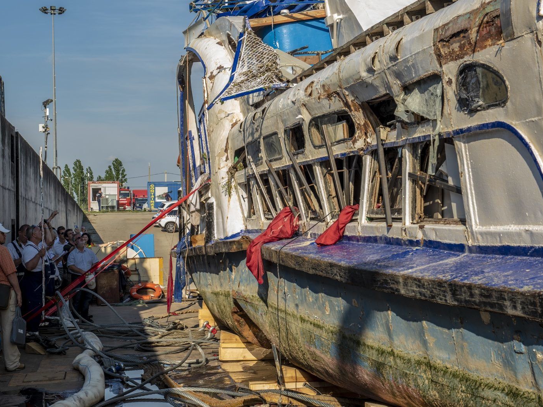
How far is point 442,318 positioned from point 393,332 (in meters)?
0.57

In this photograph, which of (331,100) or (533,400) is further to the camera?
(331,100)

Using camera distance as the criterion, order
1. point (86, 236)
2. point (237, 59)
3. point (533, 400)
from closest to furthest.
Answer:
point (533, 400)
point (237, 59)
point (86, 236)

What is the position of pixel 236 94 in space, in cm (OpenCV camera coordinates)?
(-37, -114, 724)

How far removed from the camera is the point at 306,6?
479 inches

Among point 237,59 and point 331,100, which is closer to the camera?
point 331,100

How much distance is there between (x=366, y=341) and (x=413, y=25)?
2.20 m

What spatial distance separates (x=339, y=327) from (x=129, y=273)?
12416mm

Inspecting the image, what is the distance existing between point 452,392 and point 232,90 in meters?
4.29

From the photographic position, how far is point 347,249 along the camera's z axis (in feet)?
17.8

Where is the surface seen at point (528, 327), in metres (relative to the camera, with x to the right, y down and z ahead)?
(1.24, 0.60, 3.40)

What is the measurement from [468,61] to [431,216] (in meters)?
1.22

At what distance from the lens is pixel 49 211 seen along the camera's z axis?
1888cm

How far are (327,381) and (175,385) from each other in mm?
1668

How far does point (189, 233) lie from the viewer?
12121 mm

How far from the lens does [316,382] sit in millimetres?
6595

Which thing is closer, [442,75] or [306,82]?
[442,75]

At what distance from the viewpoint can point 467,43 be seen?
4088 mm

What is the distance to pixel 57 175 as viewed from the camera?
24919 millimetres

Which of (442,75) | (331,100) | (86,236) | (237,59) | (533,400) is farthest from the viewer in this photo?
(86,236)

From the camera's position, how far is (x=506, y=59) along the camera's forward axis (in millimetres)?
3811

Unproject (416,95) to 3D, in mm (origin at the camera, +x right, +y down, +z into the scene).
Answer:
(965, -724, 4671)

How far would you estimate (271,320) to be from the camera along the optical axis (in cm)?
686
